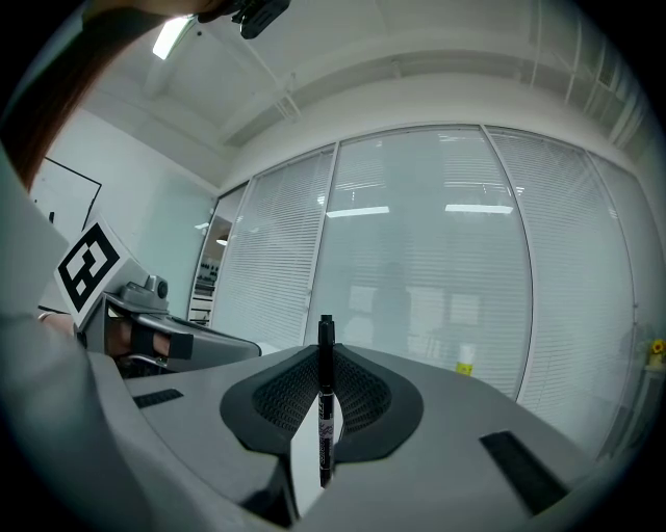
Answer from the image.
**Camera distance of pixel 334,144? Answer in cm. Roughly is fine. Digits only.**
110

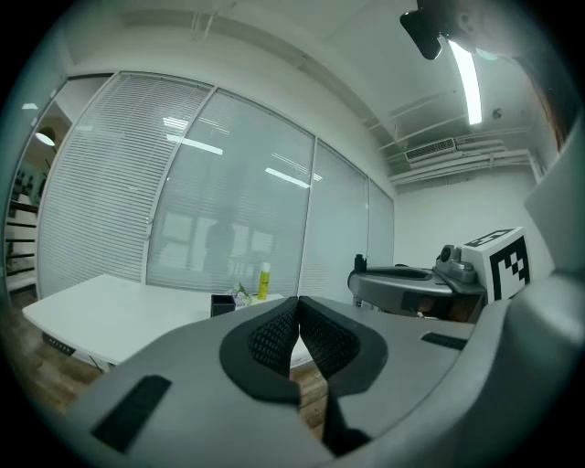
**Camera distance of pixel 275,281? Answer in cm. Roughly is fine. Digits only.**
103

